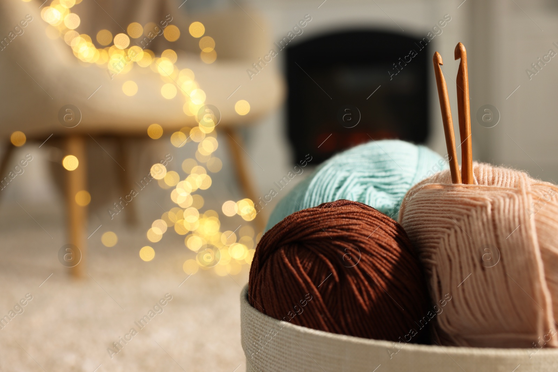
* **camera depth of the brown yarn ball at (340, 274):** 35.9 centimeters
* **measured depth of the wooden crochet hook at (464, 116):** 37.2 centimeters
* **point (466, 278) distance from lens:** 34.7 centimeters
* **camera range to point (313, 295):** 35.6 centimeters
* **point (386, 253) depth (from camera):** 36.1 centimeters
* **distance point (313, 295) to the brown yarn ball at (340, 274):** 1.9 centimeters
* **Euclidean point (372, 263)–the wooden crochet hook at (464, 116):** 9.8 centimeters
